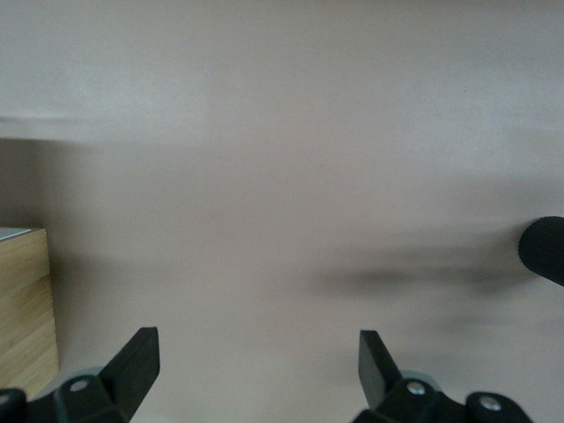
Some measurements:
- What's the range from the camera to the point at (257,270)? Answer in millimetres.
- 544 millimetres
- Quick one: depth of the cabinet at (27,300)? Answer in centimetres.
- 50.4 centimetres
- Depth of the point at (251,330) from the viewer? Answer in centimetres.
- 56.3 centimetres
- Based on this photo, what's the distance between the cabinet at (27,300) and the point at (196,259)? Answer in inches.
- 10.0 inches
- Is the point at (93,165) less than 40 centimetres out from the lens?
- no
